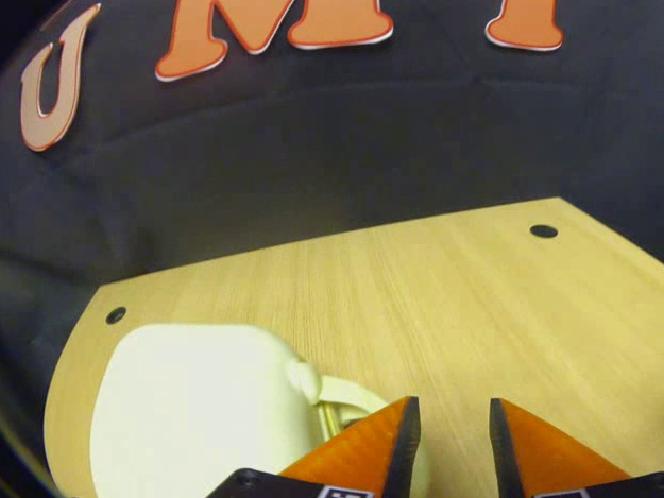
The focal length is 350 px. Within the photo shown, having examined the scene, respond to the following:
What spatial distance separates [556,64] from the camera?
458 millimetres

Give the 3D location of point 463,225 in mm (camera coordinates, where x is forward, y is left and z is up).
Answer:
(634, -258, 54)

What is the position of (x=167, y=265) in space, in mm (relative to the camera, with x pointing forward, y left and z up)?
(720, 389, -38)

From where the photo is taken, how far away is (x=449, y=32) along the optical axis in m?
0.444

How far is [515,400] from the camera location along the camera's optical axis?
0.942ft

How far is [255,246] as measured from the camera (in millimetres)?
706

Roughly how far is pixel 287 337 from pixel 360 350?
0.117m

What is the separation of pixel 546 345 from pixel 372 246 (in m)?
0.377

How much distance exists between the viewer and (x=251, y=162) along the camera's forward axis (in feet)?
1.928

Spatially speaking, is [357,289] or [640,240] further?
[640,240]

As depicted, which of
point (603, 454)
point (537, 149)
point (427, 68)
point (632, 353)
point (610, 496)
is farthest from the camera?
point (537, 149)

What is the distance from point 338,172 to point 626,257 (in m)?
0.564

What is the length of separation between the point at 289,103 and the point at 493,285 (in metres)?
0.470

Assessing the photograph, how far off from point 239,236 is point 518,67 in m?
0.647

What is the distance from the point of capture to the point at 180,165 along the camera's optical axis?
0.572 metres

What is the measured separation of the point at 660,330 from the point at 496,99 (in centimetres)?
52.8

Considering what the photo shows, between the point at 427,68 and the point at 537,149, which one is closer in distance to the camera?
the point at 427,68

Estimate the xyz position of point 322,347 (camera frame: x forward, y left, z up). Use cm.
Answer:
(44.0, 1.9, -14.7)

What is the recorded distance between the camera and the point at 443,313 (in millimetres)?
439

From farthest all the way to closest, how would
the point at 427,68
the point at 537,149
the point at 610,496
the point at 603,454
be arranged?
the point at 537,149, the point at 427,68, the point at 603,454, the point at 610,496

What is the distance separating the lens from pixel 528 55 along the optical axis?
1.490 feet

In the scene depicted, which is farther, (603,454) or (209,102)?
(209,102)

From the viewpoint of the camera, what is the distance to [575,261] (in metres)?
0.457
